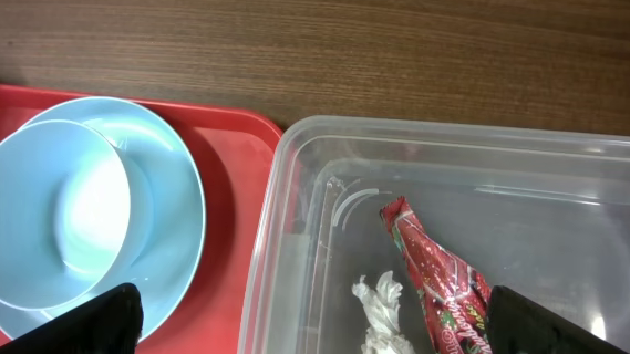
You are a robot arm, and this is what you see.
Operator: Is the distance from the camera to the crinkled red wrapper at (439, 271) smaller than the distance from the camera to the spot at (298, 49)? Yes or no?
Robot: Yes.
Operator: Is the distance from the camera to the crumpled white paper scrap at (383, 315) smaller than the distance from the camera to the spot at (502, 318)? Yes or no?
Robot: No.
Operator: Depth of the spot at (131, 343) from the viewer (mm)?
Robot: Estimated at 90 mm.
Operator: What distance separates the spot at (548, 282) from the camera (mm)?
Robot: Approximately 223 mm.
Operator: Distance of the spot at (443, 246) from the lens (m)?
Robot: The camera is 0.234 m from the spot at (443, 246).
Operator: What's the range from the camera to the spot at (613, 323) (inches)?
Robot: Roughly 8.5 in.
